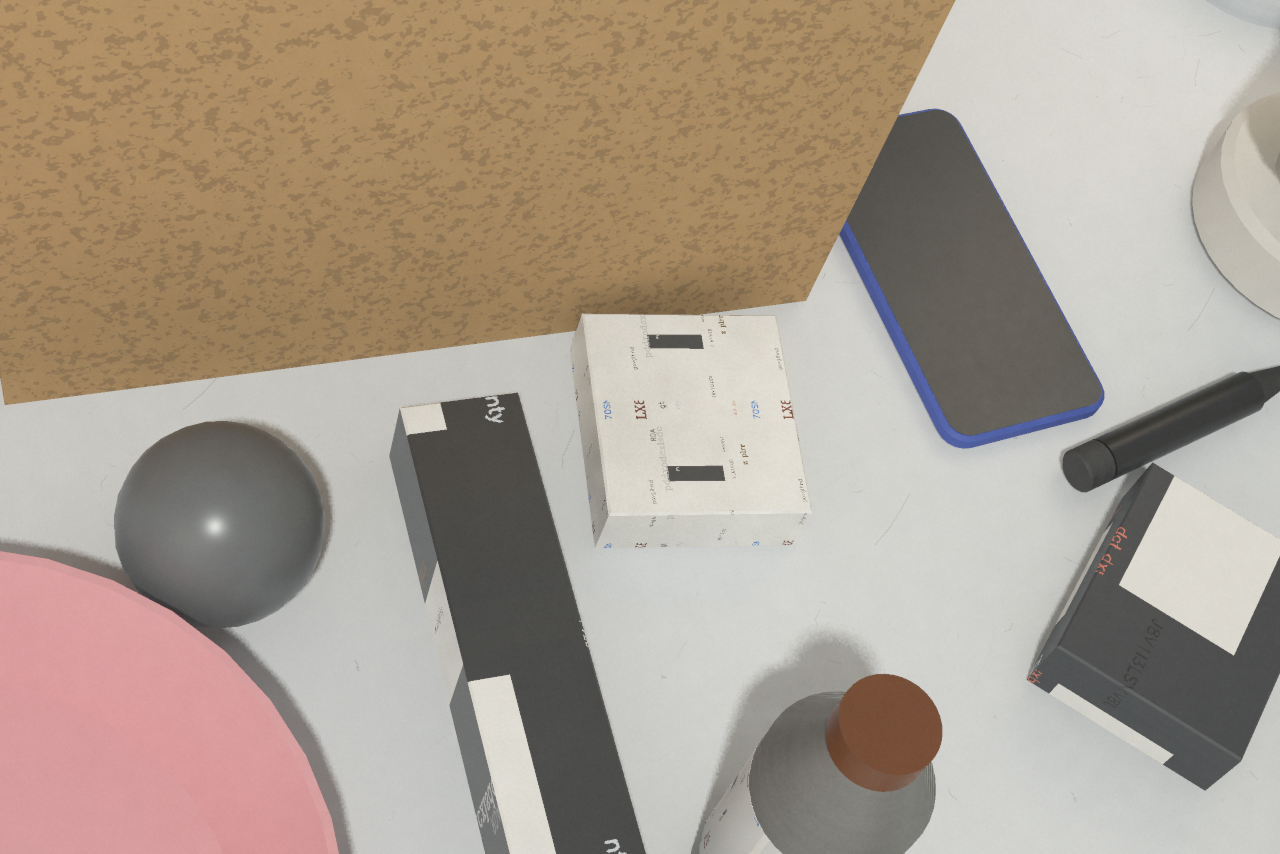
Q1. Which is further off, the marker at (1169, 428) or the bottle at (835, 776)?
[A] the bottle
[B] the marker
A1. [B]

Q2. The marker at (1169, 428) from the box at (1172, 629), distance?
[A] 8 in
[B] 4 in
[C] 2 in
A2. [B]

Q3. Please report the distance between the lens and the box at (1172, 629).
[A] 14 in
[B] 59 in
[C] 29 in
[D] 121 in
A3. [C]

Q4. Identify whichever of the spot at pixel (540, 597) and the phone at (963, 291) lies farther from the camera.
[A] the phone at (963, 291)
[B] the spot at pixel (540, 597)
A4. [A]

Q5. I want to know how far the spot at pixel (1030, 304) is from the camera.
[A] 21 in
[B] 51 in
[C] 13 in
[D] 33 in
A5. [D]

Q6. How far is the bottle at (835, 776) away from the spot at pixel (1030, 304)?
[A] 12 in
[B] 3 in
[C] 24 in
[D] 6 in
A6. [A]

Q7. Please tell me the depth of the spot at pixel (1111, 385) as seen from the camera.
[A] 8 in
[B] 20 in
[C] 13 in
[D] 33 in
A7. [D]

